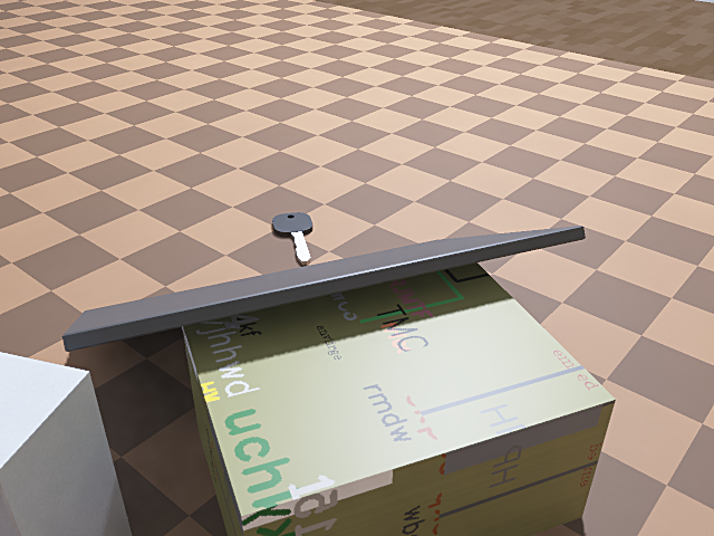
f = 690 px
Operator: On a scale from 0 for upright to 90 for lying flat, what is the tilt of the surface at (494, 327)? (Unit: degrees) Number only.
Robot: 90
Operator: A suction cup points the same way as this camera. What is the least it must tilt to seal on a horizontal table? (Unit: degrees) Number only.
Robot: 57
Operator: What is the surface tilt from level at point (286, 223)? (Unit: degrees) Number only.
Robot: 2
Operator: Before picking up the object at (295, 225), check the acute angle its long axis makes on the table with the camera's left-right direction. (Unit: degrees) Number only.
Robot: 77
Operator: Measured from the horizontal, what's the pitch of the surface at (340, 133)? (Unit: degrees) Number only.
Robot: 0
